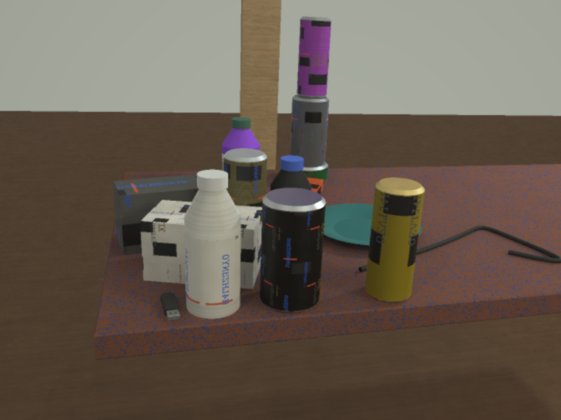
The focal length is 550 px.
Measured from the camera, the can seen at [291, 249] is 21.9 in away.
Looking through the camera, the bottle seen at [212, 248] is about 21.5 in away.
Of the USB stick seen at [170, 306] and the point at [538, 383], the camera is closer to the USB stick seen at [170, 306].
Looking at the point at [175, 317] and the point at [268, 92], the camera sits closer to the point at [175, 317].
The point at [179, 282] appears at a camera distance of 25.2 in.
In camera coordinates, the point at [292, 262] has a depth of 22.1 in.
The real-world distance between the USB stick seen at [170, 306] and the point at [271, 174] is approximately 20.6 in.
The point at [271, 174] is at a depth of 41.8 in.
